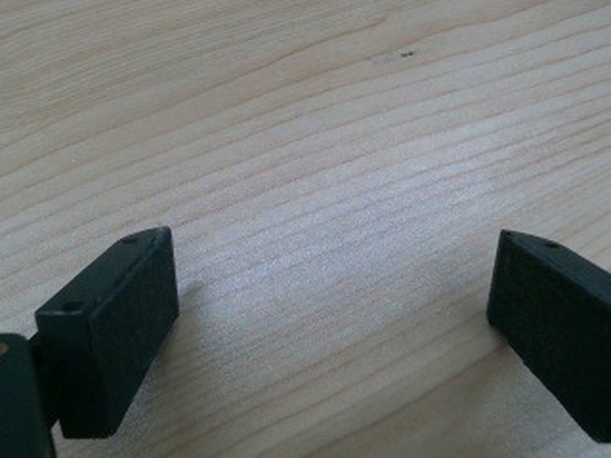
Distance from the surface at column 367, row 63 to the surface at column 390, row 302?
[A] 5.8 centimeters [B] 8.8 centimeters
B
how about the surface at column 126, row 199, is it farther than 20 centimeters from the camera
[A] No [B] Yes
A
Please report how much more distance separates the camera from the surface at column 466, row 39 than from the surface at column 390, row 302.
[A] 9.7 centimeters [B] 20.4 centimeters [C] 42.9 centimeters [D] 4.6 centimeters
D
